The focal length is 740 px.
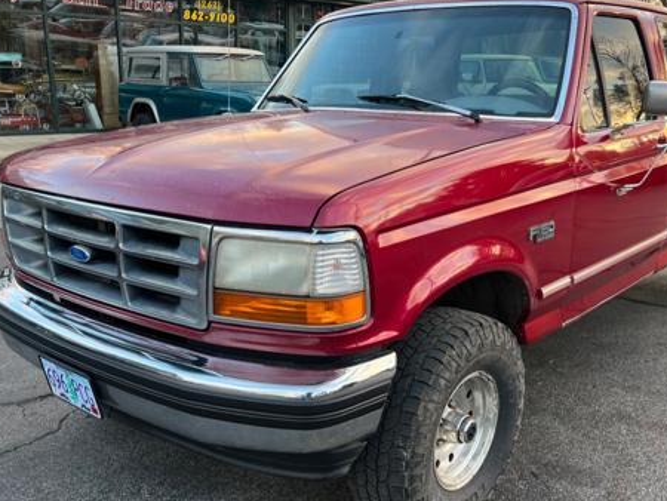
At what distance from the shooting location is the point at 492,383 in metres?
2.80

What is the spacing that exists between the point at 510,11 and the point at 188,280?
6.84ft

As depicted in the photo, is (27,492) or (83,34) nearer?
(27,492)

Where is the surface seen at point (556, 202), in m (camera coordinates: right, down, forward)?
(0.91, -0.20, 2.99)

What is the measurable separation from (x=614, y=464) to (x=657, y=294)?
3.01 meters

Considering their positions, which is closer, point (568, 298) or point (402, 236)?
point (402, 236)

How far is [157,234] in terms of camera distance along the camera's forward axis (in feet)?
7.80

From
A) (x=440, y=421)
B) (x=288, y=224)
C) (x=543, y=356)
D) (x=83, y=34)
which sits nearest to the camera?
(x=288, y=224)

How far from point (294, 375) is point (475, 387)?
3.03ft

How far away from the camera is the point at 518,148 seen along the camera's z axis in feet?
9.17

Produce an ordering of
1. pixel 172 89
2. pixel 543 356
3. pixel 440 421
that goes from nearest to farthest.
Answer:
pixel 440 421
pixel 543 356
pixel 172 89

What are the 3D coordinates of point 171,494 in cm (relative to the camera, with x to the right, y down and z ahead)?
(-67, 101, 307)

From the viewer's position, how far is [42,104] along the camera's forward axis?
14.9 metres

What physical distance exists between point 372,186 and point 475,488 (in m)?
1.30

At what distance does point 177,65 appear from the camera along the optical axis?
12.2 m

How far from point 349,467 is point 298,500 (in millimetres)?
799

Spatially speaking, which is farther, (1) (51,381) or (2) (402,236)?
(1) (51,381)

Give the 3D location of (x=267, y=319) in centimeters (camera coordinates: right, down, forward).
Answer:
(-19, 21, 220)

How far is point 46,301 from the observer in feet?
9.46

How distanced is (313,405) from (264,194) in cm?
63

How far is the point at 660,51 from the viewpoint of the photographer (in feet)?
13.5

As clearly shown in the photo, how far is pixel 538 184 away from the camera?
288 cm

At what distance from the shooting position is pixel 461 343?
2.50 meters
